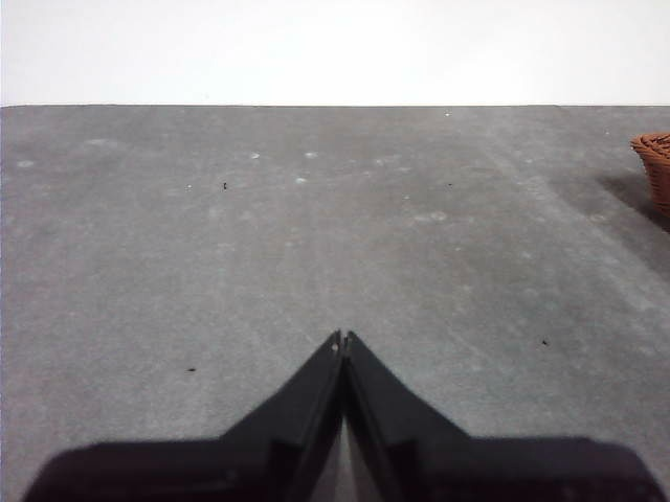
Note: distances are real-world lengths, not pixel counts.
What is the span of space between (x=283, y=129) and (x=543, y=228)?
0.349 metres

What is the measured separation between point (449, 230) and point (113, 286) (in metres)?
0.271

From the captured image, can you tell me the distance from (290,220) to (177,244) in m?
0.098

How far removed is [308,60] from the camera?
2.207 ft

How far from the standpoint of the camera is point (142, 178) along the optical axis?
1.578ft

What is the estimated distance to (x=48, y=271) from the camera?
0.344 meters

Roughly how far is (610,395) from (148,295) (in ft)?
0.969

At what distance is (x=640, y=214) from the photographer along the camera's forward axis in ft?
1.506

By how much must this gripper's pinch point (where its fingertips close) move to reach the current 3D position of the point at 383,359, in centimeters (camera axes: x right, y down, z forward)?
(2.5, 3.8, 15.3)

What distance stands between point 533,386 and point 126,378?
23.0 centimetres

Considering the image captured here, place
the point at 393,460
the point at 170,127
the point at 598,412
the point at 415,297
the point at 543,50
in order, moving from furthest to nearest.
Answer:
1. the point at 543,50
2. the point at 170,127
3. the point at 415,297
4. the point at 598,412
5. the point at 393,460

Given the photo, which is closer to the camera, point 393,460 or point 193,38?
point 393,460

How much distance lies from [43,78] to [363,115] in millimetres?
435

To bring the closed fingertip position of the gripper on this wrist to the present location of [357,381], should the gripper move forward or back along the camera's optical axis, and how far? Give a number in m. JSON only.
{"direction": "back", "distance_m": 0.032}

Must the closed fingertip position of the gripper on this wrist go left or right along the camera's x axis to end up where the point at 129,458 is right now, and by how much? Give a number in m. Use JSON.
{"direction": "left", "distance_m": 0.024}

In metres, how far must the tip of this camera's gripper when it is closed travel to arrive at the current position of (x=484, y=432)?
0.150

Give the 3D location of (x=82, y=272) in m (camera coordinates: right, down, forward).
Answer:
(-0.189, 0.015, 0.346)

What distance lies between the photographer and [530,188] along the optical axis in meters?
0.497

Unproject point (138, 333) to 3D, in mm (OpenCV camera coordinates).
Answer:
(-127, 51, 296)

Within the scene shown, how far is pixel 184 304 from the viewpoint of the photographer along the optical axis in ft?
1.052

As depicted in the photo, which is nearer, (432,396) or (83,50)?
(432,396)

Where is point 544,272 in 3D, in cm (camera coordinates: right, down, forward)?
(15.7, 1.6, 37.1)

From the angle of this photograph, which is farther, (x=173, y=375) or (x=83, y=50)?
(x=83, y=50)

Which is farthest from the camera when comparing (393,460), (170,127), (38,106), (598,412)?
(38,106)

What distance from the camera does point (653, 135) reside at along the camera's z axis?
1.602 feet

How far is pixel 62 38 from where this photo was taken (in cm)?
61.6

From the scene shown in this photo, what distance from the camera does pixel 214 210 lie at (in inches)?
16.97
